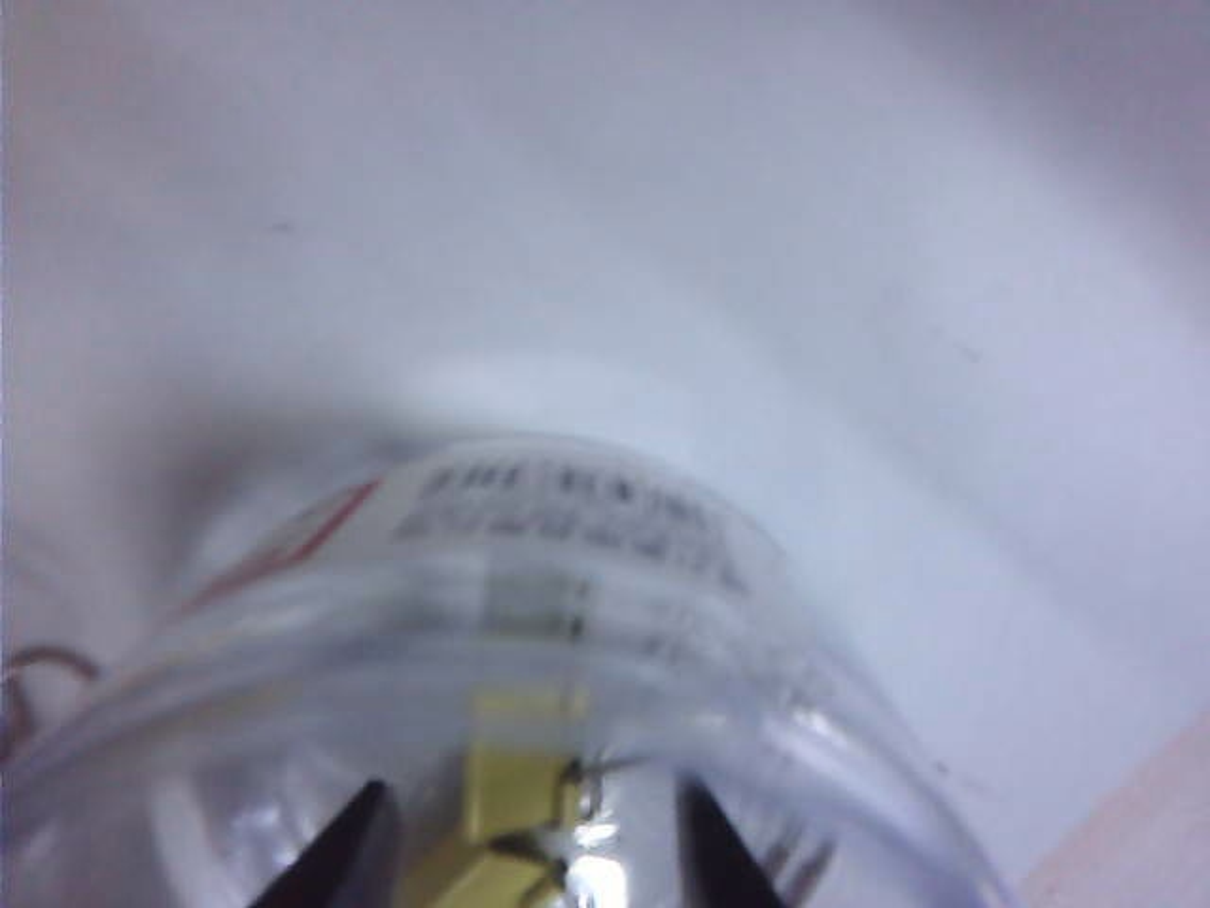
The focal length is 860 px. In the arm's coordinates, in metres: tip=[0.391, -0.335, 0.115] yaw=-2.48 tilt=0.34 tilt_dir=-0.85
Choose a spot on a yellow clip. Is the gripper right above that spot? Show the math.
Yellow clip: pixel (522, 795)
Where the gripper would land: (560, 691)
Offset right in the picture ≈ -0.005 m
Offset up in the picture ≈ -0.015 m
Picture right, in the arm's axes = (cos(yaw), sin(yaw)) = (cos(-2.48), sin(-2.48)) = (-0.789, -0.614)
Picture up, in the arm's axes = (-sin(yaw), cos(yaw)) = (0.614, -0.789)
Move = offset right * picture right + offset up * picture up = -0.005 * (-0.789, -0.614) + (-0.015) * (0.614, -0.789) = (-0.005, 0.015) m
Target = tip + move = (0.391, -0.335) + (-0.005, 0.015) = (0.386, -0.320) m
Length of the move = sqrt((-0.005)^2 + 0.015^2) = 0.016 m
Lined up (within 0.02 m)? 0.016 < 0.02, so yes
